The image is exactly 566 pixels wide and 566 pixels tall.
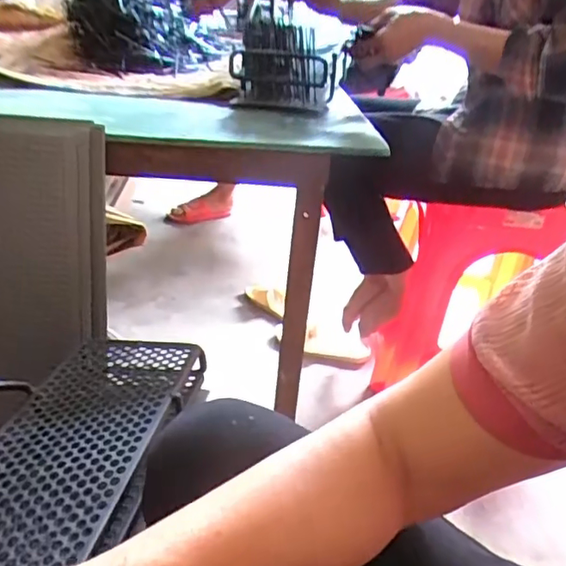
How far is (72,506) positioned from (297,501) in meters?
0.211

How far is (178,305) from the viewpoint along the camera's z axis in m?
1.465

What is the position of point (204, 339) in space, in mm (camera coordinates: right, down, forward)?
(-201, 144, 1430)

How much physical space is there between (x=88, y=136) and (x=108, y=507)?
1.477 feet

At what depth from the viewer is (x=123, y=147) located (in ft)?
2.385

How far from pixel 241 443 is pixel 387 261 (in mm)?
1015

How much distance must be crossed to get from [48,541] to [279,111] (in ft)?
2.299

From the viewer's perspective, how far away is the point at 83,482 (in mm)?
450

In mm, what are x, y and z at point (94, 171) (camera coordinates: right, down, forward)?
(-242, -143, 719)

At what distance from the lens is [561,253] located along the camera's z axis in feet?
0.903

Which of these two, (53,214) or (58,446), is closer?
(58,446)

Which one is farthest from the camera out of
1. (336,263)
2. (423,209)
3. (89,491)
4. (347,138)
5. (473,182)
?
(336,263)

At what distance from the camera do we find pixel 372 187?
117.6cm

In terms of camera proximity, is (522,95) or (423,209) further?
(423,209)

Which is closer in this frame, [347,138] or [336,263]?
[347,138]

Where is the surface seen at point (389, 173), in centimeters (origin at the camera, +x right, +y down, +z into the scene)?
(21.3, -22.0, 112.5)

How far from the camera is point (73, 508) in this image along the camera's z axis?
16.83 inches

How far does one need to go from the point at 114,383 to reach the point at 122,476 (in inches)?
5.24

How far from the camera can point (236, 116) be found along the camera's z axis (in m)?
0.858

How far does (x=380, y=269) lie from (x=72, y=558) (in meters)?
1.092

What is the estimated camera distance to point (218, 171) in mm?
732

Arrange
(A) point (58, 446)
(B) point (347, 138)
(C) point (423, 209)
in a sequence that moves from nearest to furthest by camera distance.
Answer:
(A) point (58, 446) < (B) point (347, 138) < (C) point (423, 209)

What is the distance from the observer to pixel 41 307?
0.731m
